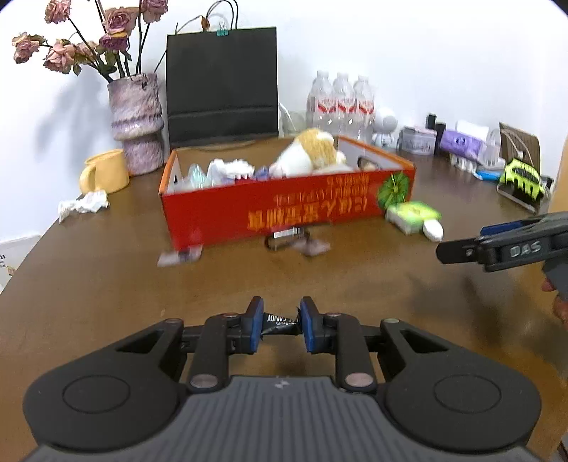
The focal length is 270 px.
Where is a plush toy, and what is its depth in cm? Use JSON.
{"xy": [312, 151], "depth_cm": 38.3}
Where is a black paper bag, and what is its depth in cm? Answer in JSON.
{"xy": [222, 84], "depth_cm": 51.2}
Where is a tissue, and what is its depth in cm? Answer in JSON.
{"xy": [93, 201], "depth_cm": 39.9}
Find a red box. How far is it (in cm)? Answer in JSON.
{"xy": [243, 209], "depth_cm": 28.2}
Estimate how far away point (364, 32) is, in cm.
59.1
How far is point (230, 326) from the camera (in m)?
0.098
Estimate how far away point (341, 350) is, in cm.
7.5
